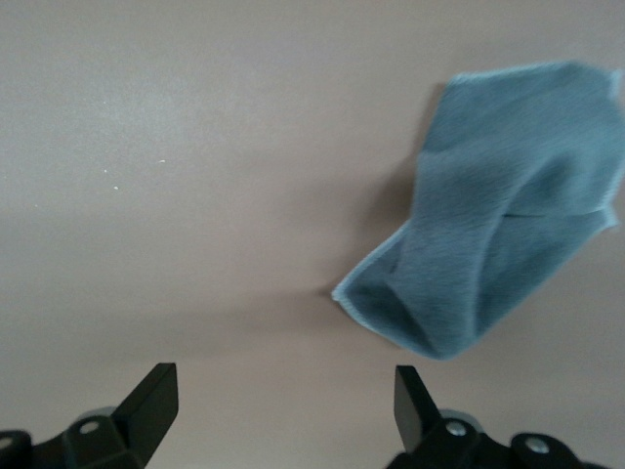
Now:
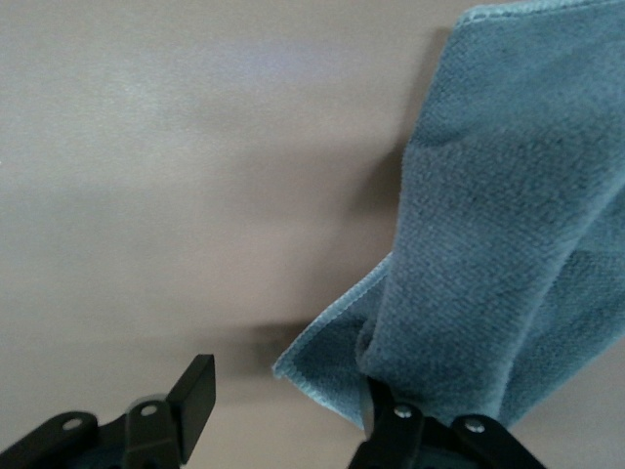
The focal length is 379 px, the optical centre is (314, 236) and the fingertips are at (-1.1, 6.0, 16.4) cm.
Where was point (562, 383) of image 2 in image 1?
[514, 307]
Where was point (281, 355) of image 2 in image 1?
[337, 286]
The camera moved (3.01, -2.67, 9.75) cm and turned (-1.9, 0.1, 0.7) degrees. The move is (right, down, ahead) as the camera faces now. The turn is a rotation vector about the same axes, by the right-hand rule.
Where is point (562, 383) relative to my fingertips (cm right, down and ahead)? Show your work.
Same point in image 1: (514, 307)
Lens distortion: small
Corrected for the turn = (514, 307) rotated by (1.9, -0.1, -0.7) degrees = (513, 292)
Disparity in y = 292 - 383 = -91 px
Pixels from centre = 292 - 236 = 56 px
Depth = (focal length * move down - pixels from centre * move ahead) / disparity = (379 * (-2.67) - 56 * 9.75) / (-91) = (-1011.93 - 546) / (-91) = -1557.93 / (-91) = 17.1 cm
Right of the camera = (x - centre x) * depth / focal length = (562 - 314) * 17.1 / 379 = 11.2 cm
Down from the camera = (y - centre y) * depth / focal length = (383 - 236) * 17.1 / 379 = 6.6 cm
From the fingertips = (right, down, depth) - fingertips = (11.2, 6.6, 17.1) - (-1.1, 6.0, 16.4) = (12.3, 0.6, 0.7) cm
Would the fingertips close on that exact spot? no
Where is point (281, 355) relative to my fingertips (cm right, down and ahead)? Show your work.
Same point in image 1: (337, 286)
Lens distortion: small
Corrected for the turn = (337, 286) rotated by (1.9, -0.1, -0.7) degrees = (337, 273)
Disparity in y = 273 - 355 = -82 px
Pixels from centre = 273 - 236 = 37 px
Depth = (focal length * move down - pixels from centre * move ahead) / disparity = (379 * (-2.67) - 37 * 9.75) / (-82) = (-1011.93 - 360.75) / (-82) = -1372.68 / (-82) = 16.7 cm
Right of the camera = (x - centre x) * depth / focal length = (281 - 314) * 16.7 / 379 = -1.5 cm
Down from the camera = (y - centre y) * depth / focal length = (355 - 236) * 16.7 / 379 = 5.2 cm
From the fingertips = (right, down, depth) - fingertips = (-1.5, 5.2, 16.7) - (-1.1, 6.0, 16.4) = (-0.4, -0.8, 0.3) cm
Would the fingertips close on that exact spot? yes
